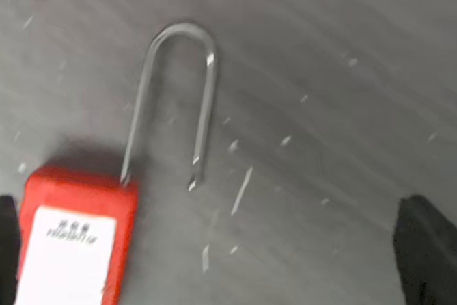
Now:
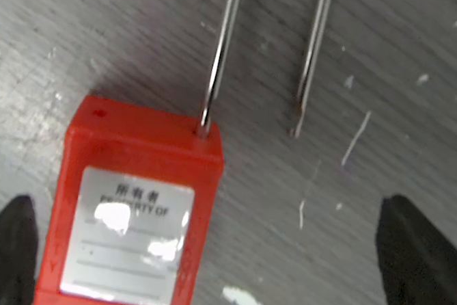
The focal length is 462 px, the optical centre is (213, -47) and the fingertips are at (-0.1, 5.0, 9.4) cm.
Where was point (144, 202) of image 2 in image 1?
[79, 233]
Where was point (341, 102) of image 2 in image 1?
[228, 162]
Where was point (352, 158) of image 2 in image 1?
[240, 207]
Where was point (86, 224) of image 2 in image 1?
[36, 255]
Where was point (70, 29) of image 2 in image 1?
[32, 115]
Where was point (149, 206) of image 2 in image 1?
[83, 236]
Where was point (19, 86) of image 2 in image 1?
out of view
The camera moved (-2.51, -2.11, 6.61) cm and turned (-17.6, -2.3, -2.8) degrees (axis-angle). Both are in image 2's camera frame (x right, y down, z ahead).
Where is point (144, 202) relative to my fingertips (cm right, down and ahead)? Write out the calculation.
Match in image 1: (79, 233)
Lens distortion: small
Without the rotation = (79, 233) rotated by (17.6, 2.3, 2.8) degrees = (105, 58)
Parallax in y = 58 - 202 = -144 px
Pixels from centre = 58 - (-47) = 105 px
Depth = (focal length × move down - pixels from centre × move ahead) / parallax = (462 × (-2.11) - 105 × 6.61) / (-144) = (-974.82 - 694.05) / (-144) = -1668.87 / (-144) = 11.6 cm
Right of the camera ≈ -1.7 cm
Down from the camera ≈ 5.8 cm
Offset = (right, down, depth) - fingertips = (-1.7, 5.8, 11.6) - (-0.1, 5.0, 9.4) = (-1.6, 0.8, 2.2) cm
Would closing now pinch that exact spot? no
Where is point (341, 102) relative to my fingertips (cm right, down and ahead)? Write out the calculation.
Match in image 1: (228, 162)
Lens distortion: small
Without the rotation = (228, 162) rotated by (17.6, 2.3, 2.8) degrees = (239, 9)
Parallax in x = 239 - 341 = -102 px
Pixels from centre = 239 - 213 = 26 px
Depth = (focal length × move right - pixels from centre × move ahead) / parallax = (462 × (-2.51) - 26 × 6.61) / (-102) = (-1159.62 - 171.86) / (-102) = -1331.48 / (-102) = 13.1 cm
Right of the camera ≈ 3.6 cm
Down from the camera ≈ 3.9 cm
Offset = (right, down, depth) - fingertips = (3.6, 3.9, 13.1) - (-0.1, 5.0, 9.4) = (3.7, -1.1, 3.7) cm
Would closing now pinch that exact spot? no
